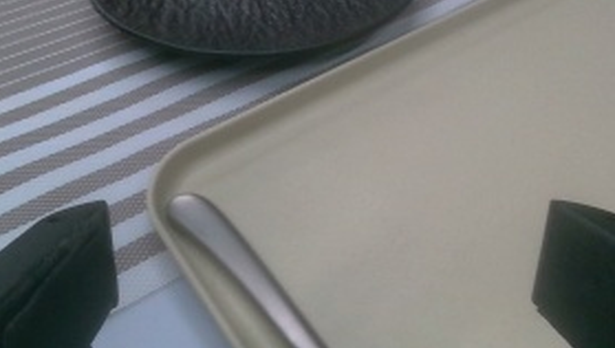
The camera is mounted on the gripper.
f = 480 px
the point at (378, 128) camera depth	234 mm
the point at (378, 128)–the point at (296, 192) distance	56 mm
the point at (296, 192) camera distance	208 mm
the point at (232, 324)-to-point at (516, 234) depth gap	32 mm
